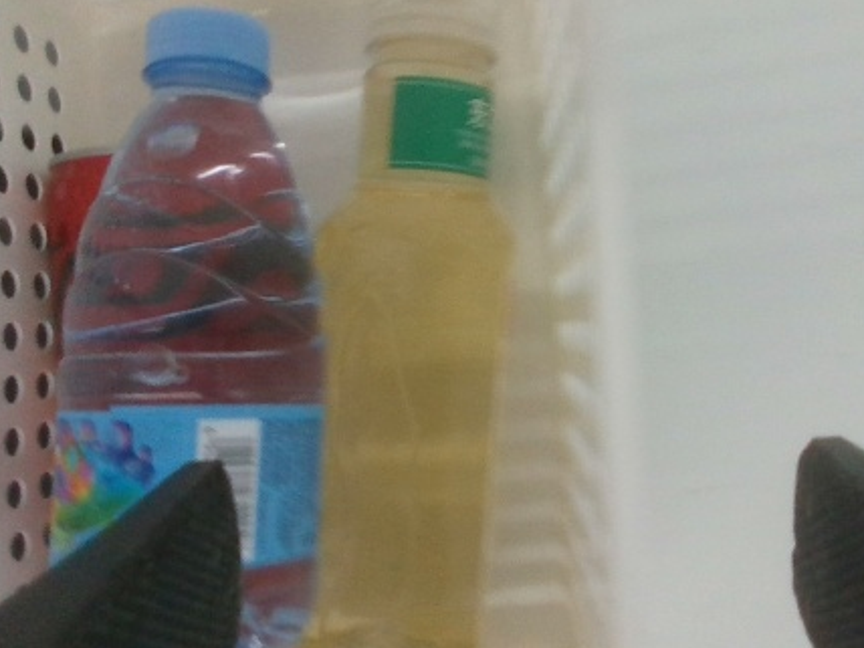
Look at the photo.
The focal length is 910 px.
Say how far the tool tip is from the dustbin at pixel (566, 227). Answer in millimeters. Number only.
202

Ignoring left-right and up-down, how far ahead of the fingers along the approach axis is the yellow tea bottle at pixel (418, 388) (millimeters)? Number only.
115

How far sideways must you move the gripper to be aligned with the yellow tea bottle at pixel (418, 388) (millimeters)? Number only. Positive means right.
-24

